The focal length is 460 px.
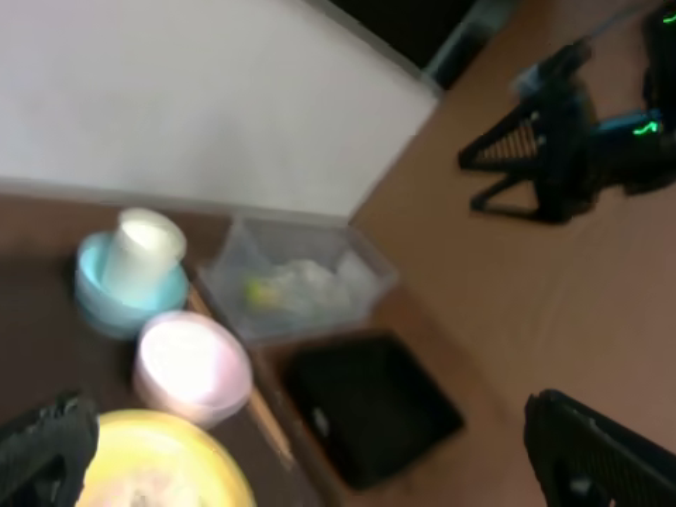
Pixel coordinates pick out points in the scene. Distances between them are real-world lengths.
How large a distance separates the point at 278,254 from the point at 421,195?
44.2 centimetres

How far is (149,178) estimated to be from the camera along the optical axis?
0.681 meters

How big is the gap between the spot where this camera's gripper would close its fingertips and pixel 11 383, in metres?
0.381

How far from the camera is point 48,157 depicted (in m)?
0.552

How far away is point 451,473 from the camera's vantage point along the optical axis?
643 millimetres

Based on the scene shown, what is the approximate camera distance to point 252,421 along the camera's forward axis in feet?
1.612

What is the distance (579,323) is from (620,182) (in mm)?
574

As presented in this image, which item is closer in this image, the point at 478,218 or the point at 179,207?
the point at 179,207

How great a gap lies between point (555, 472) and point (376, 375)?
0.648 metres

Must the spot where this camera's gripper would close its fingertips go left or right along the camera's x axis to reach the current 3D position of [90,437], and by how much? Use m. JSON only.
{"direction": "left", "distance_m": 0.045}

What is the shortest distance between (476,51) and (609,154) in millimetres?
729

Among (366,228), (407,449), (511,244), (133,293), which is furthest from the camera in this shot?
(366,228)

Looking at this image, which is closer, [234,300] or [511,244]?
[234,300]

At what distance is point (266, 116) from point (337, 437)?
505mm

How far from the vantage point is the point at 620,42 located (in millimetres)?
826

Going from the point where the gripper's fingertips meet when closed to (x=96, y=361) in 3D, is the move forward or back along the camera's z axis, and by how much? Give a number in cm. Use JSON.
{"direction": "forward", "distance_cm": 33.0}

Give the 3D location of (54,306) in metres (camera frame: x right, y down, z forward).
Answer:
(-0.287, 0.053, 0.441)

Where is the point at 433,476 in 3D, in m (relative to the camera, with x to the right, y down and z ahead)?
(0.125, 0.295, 0.611)

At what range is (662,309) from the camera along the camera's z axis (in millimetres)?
800

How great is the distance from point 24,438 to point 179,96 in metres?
0.620

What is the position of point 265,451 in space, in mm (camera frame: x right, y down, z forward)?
(-76, 207, 472)

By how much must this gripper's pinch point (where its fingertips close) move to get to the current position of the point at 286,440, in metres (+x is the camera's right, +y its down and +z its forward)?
(-0.050, 0.172, 0.407)

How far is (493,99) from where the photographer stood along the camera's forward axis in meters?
0.967

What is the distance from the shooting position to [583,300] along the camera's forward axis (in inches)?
34.06

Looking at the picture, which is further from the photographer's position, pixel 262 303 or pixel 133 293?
pixel 262 303

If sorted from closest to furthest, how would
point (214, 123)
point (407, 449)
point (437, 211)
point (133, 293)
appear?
point (133, 293) < point (407, 449) < point (214, 123) < point (437, 211)

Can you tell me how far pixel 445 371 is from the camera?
2.860 feet
